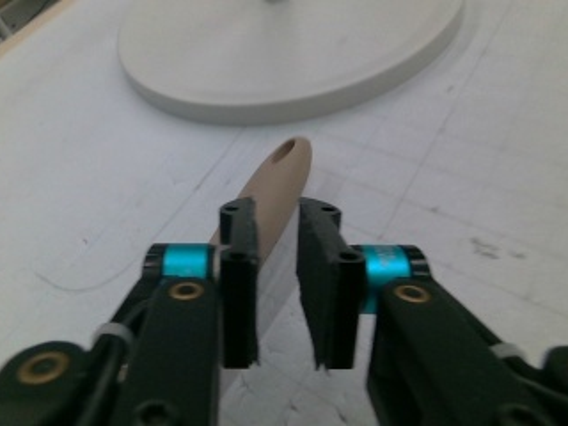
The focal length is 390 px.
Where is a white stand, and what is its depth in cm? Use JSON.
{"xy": [229, 61], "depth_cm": 20.7}
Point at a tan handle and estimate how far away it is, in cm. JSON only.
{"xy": [274, 185], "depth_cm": 13.8}
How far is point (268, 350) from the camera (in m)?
0.13
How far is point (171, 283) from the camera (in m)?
0.07
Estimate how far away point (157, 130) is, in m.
0.20
